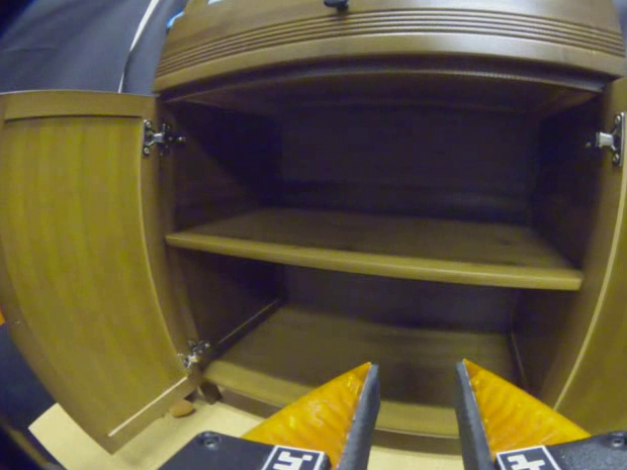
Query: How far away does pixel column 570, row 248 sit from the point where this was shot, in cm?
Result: 27.6 centimeters from the camera.
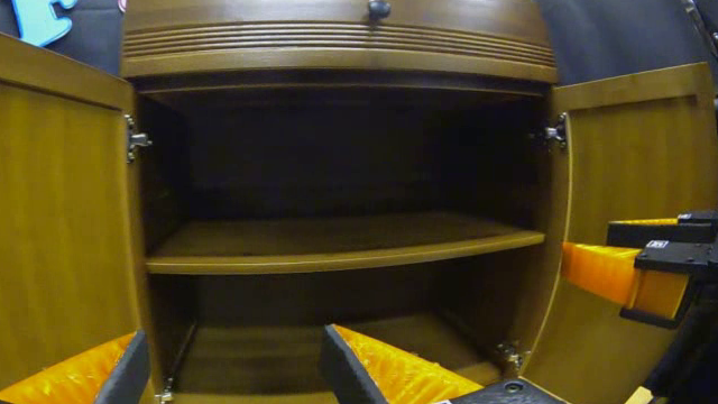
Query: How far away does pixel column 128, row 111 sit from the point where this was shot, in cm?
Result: 30.1 centimeters from the camera.
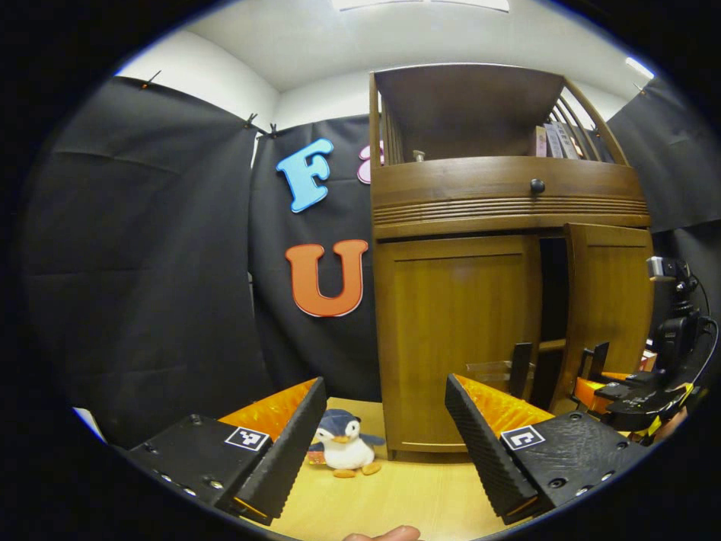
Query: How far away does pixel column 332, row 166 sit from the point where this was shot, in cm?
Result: 94.3 centimeters from the camera.
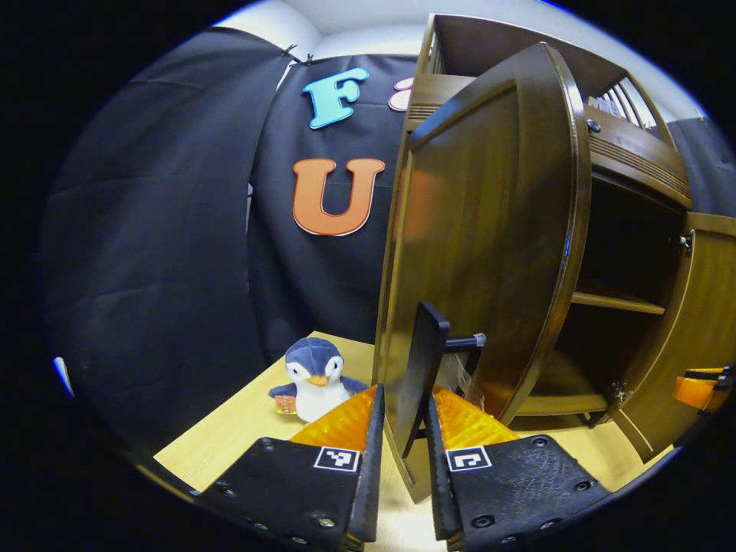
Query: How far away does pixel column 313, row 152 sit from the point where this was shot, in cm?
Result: 76.1 centimeters from the camera.
